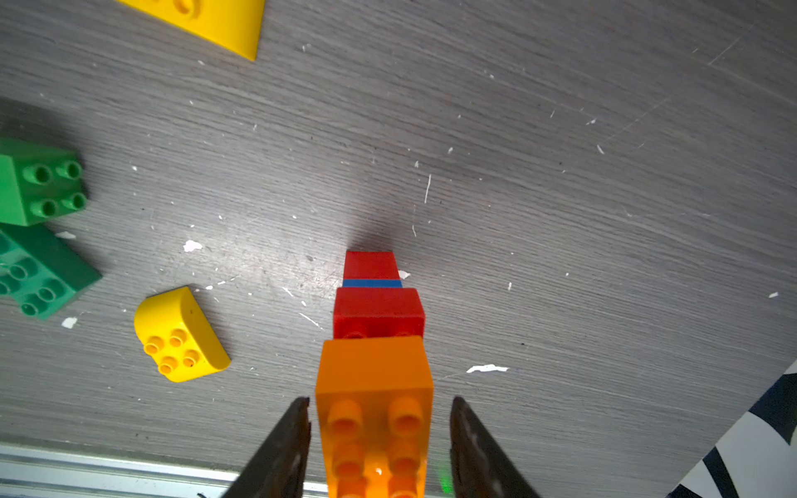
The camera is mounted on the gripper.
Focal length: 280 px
**Question:** Need the vertical delta between the gripper's pointing axis and the top orange brick located at (375, 379) in end-effector coordinates. Round it.
**Answer:** 3 cm up

